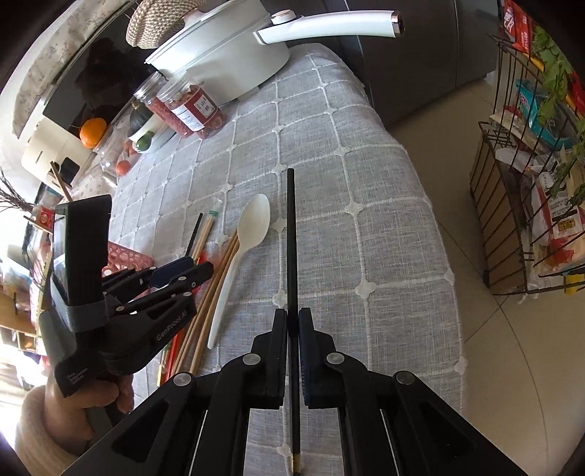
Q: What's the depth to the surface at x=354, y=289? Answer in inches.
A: 6.6 in
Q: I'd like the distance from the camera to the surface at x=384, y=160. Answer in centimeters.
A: 18.8 cm
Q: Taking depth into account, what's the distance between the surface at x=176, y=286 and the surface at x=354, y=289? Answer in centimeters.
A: 13.8 cm
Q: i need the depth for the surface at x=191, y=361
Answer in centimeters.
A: 20.6 cm
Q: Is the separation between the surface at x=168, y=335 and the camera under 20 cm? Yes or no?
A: yes
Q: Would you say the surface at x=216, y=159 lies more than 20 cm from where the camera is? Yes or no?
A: yes
